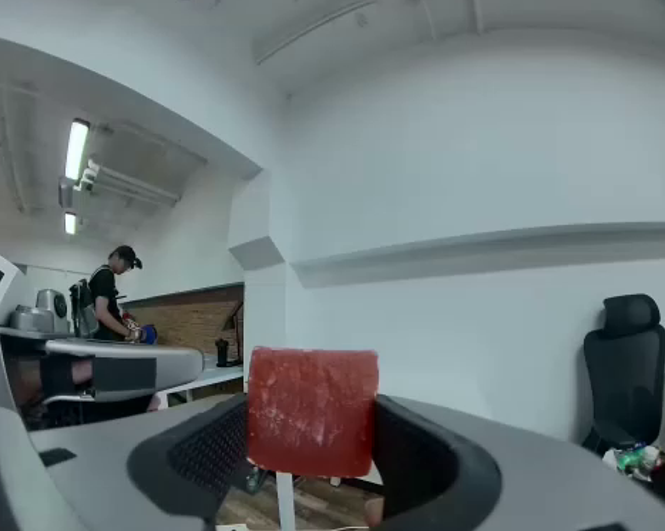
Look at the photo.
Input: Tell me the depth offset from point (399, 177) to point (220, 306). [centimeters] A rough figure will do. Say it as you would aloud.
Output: Seventy-seven centimetres.
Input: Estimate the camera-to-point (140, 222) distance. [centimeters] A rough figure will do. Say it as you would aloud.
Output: Three hundred forty centimetres.
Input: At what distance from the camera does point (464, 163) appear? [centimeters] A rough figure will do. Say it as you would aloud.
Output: Ninety-seven centimetres.
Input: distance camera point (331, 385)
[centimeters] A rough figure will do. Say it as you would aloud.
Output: Ten centimetres.
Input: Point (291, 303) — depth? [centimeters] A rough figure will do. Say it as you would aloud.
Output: One hundred thirty-one centimetres.
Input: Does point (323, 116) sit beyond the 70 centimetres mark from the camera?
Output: Yes.
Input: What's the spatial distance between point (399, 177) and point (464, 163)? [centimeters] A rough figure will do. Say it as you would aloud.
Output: Thirty-five centimetres.
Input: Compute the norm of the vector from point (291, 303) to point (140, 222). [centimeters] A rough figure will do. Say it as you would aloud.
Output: Four hundred thirty-one centimetres.
